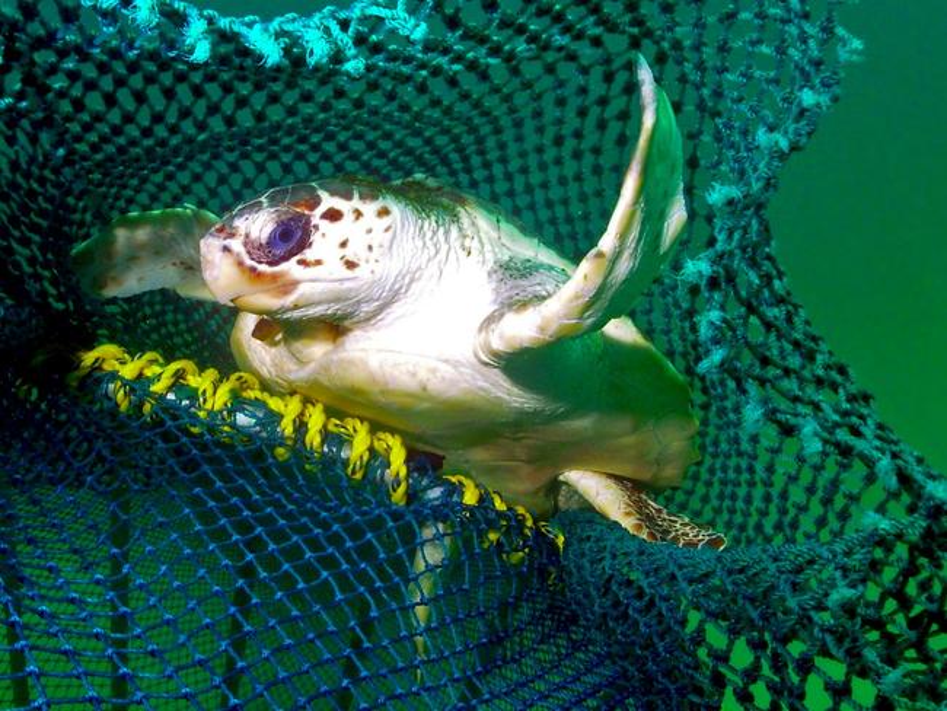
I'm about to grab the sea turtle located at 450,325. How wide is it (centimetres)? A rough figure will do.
40

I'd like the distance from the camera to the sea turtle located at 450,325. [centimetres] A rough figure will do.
62

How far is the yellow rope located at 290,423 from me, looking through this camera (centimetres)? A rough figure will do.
59

